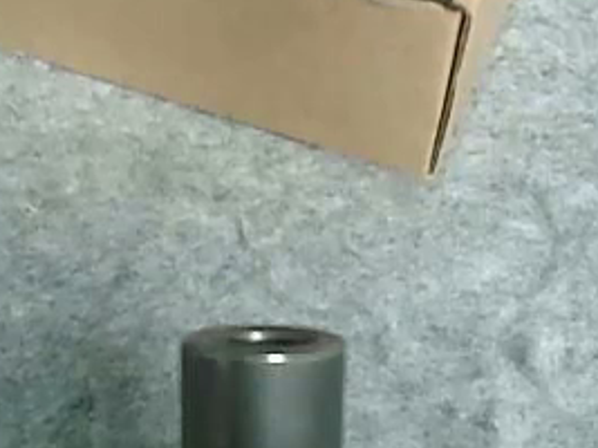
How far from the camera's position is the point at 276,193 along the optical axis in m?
0.237

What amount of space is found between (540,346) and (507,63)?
8.7cm

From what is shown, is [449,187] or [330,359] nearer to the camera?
[330,359]

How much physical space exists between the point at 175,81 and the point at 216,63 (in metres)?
0.015

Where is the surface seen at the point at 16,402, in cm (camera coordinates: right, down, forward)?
(-5.6, 3.5, 20.0)

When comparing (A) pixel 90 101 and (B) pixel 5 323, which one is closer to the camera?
(B) pixel 5 323

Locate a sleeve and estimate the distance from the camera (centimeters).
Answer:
(265, 435), 11.1 centimeters

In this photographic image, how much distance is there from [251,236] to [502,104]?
0.076m

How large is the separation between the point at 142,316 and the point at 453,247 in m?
0.071

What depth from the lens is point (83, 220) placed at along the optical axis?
0.230 m

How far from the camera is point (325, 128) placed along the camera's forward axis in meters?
0.241

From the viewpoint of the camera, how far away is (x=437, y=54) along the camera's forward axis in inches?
8.34

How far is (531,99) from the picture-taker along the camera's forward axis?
0.259m

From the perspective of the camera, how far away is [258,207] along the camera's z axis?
0.767 ft

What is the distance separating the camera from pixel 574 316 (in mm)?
217

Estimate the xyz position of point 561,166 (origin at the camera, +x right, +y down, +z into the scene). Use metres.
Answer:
(0.063, -0.014, 0.245)

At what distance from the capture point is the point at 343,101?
232mm

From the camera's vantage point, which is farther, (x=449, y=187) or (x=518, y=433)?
(x=449, y=187)
